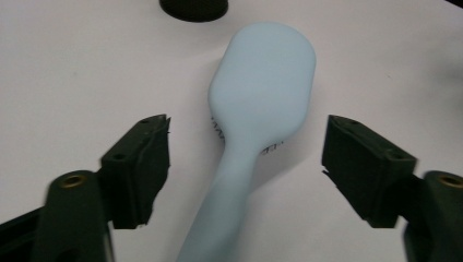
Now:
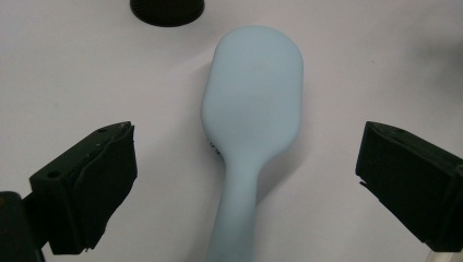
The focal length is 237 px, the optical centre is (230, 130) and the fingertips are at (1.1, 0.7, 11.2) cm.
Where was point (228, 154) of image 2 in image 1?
[230, 132]
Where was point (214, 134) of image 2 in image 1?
[219, 113]
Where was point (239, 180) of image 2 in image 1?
[238, 156]
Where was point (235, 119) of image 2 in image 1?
[241, 101]
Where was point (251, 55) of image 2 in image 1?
[265, 46]
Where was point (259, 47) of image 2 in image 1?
[273, 40]
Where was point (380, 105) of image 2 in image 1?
[392, 117]
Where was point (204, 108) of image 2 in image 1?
[212, 90]
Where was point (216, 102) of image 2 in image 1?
[224, 83]
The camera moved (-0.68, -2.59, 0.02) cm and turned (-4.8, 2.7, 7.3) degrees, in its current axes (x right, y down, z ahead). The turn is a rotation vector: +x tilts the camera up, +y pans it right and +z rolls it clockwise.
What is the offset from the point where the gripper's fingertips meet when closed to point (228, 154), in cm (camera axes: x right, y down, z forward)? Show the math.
Same point in image 1: (230, 132)
Lens distortion: small
Without the rotation = (230, 132) rotated by (4.8, -2.7, -7.3) degrees = (218, 113)
Disparity in y = 113 - 154 = -41 px
Pixels from centre = 113 - 130 = -17 px
Depth = (focal length × move down - pixels from centre × move ahead) / disparity = (237 × (-2.59) - (-17) × 0.02) / (-41) = (-613.83 - (-0.34)) / (-41) = -613.49 / (-41) = 15.0 cm
Right of the camera = (x - centre x) × depth / focal length = (228 - 230) × 15.0 / 237 = -0.1 cm
Down from the camera = (y - centre y) × depth / focal length = (154 - 130) × 15.0 / 237 = 1.5 cm
From the fingertips = (right, down, depth) - fingertips = (-0.1, 1.5, 15.0) - (1.1, 0.7, 11.2) = (-1.2, 0.8, 3.8) cm
Would the fingertips close on that exact spot? no
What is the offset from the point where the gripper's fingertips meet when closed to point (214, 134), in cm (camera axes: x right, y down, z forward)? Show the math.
Same point in image 1: (219, 113)
Lens distortion: small
Without the rotation = (219, 113) rotated by (4.8, -2.7, -7.3) degrees = (204, 95)
Disparity in y = 95 - 134 = -39 px
Pixels from centre = 95 - 130 = -35 px
Depth = (focal length × move down - pixels from centre × move ahead) / disparity = (237 × (-2.59) - (-35) × 0.02) / (-39) = (-613.83 - (-0.7)) / (-39) = -613.13 / (-39) = 15.7 cm
Right of the camera = (x - centre x) × depth / focal length = (214 - 230) × 15.7 / 237 = -1.1 cm
Down from the camera = (y - centre y) × depth / focal length = (134 - 130) × 15.7 / 237 = 0.3 cm
From the fingertips = (right, down, depth) - fingertips = (-1.1, 0.3, 15.7) - (1.1, 0.7, 11.2) = (-2.2, -0.4, 4.5) cm
Would the fingertips close on that exact spot? no
